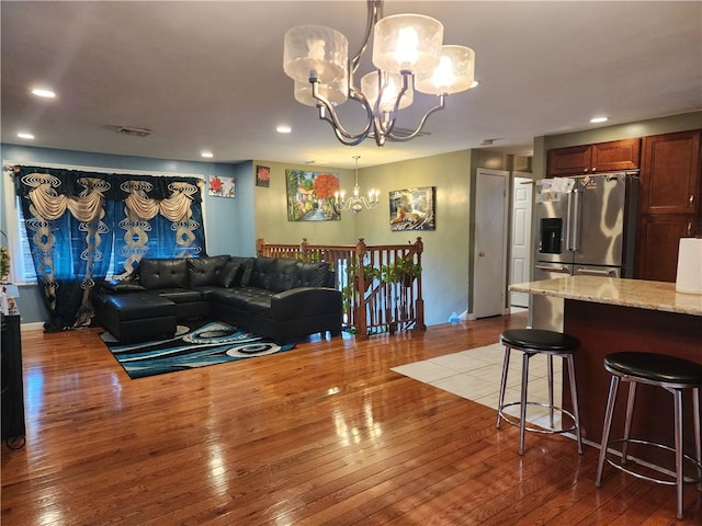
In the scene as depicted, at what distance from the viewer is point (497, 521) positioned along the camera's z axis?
1829 mm

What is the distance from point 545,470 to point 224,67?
3.06m

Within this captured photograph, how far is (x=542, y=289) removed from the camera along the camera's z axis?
2.29 m

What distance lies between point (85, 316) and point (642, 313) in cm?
616

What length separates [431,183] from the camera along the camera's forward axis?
21.1ft

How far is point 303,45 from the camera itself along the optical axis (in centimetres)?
176

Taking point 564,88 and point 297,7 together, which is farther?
point 564,88

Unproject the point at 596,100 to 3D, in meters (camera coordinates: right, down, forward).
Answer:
(2.05, -1.36, 3.56)

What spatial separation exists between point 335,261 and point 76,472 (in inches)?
138

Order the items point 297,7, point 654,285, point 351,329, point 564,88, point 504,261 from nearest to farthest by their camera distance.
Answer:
point 297,7, point 654,285, point 564,88, point 351,329, point 504,261

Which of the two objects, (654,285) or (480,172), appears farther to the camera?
(480,172)

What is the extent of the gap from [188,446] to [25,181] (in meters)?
4.70

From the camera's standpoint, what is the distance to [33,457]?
236 centimetres

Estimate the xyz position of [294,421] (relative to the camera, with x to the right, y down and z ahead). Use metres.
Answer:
(-0.37, 1.04, 2.79)

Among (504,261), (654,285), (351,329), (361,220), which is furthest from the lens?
(361,220)

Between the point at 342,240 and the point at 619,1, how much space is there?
19.5 ft

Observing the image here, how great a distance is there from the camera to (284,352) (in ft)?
14.2

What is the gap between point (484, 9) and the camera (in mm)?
2092

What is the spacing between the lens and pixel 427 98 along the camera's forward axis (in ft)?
11.6

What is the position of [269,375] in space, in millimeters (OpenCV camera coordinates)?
(-704, 969, 3664)

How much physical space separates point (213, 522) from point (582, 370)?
211 cm

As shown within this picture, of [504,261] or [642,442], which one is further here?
[504,261]

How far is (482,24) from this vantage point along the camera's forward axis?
225 cm
